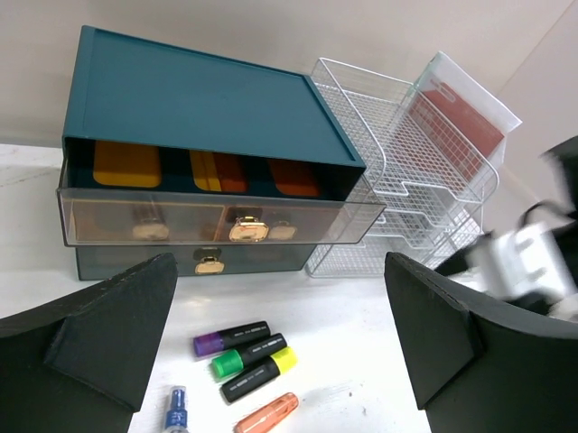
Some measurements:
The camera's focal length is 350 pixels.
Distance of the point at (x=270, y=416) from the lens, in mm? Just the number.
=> 415
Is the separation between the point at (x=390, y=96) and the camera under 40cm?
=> no
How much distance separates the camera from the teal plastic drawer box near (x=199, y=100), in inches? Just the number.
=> 16.3
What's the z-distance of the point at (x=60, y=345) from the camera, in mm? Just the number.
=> 77
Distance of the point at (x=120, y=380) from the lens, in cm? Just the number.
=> 10.2
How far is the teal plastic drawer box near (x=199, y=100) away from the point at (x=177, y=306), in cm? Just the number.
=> 27.0
